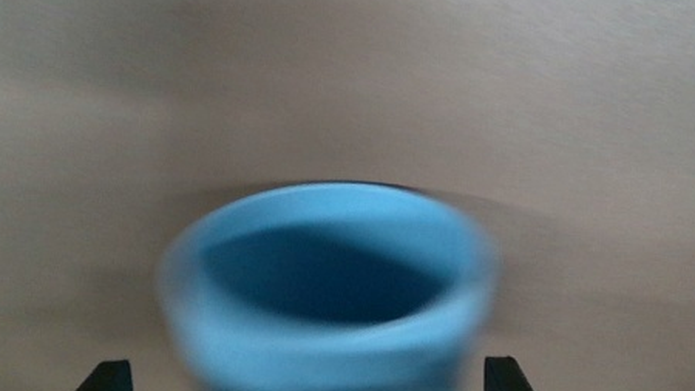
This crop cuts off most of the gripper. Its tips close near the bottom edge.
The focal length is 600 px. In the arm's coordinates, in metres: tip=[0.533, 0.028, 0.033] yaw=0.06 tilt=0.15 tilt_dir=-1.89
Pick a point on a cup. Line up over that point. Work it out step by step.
Cup: at (323, 306)
Where the gripper would land: (310, 373)
Gap right in the image: about 0.002 m
Gap up in the image: about 0.009 m
Image right, in the arm's axes = (cos(yaw), sin(yaw)) = (cos(0.06), sin(0.06)) = (0.998, 0.060)
Image up, in the arm's axes = (-sin(yaw), cos(yaw)) = (-0.060, 0.998)
Move = gap right * image right + gap up * image up = 0.002 * (0.998, 0.060) + 0.009 * (-0.060, 0.998) = (0.001, 0.009) m
Goal = tip + move = (0.533, 0.028) + (0.001, 0.009) = (0.534, 0.037) m
Distance to move = sqrt(0.001^2 + 0.009^2) = 0.009 m
Lined up to begin with (within 0.02 m)? 0.009 < 0.02, so yes
